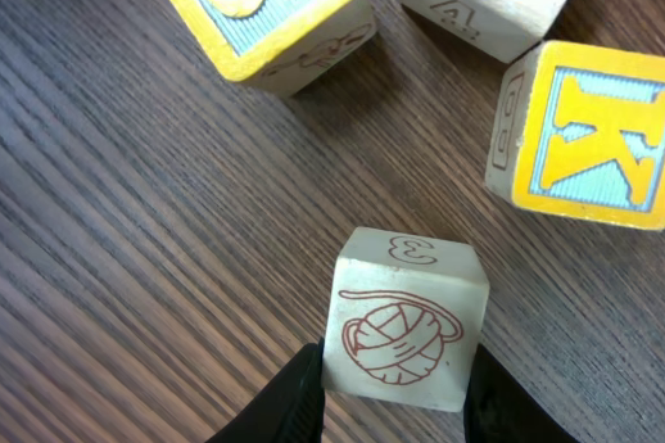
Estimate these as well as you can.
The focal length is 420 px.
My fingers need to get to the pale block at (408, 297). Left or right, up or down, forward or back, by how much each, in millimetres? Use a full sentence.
Expressed in the hand's own frame, the displacement to the pale block at (408, 297) is 3 millimetres right, 22 millimetres up and 5 millimetres back.
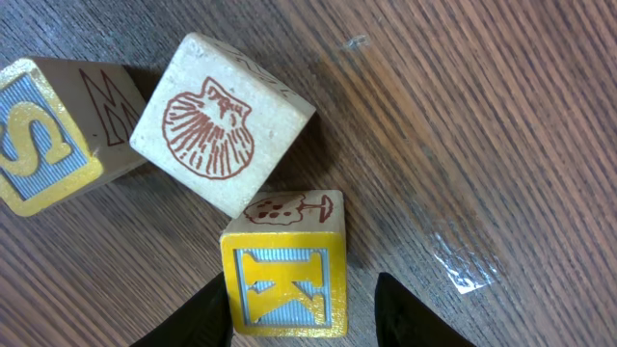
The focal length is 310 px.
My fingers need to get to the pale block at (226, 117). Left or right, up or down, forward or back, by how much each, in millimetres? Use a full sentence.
Expressed in the hand's own frame, the displacement to the pale block at (226, 117) is 17 millimetres left, 54 millimetres up and 7 millimetres back.
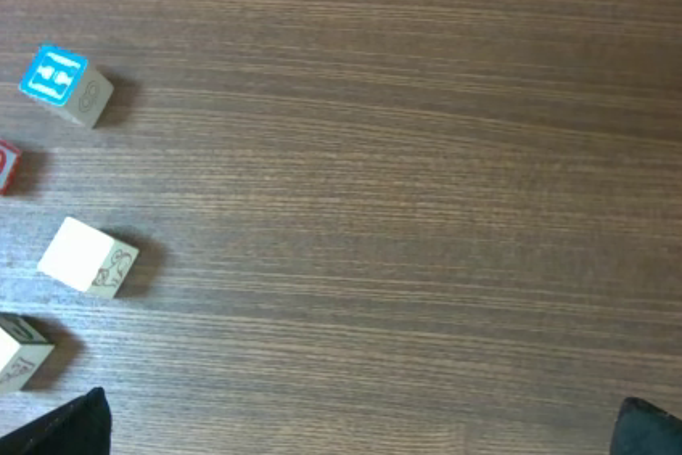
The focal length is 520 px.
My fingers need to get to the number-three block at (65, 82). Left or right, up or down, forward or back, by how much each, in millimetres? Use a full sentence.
Expressed in the hand's own frame, the displacement to the number-three block at (65, 82) is 165 millimetres left, 27 millimetres up and 220 millimetres forward.
